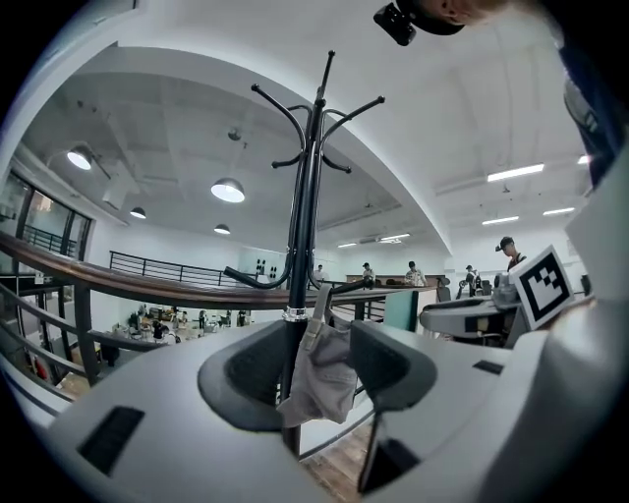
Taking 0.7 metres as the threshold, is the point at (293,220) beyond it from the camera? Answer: no
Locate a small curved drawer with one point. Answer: No small curved drawer in view, so I can't say.
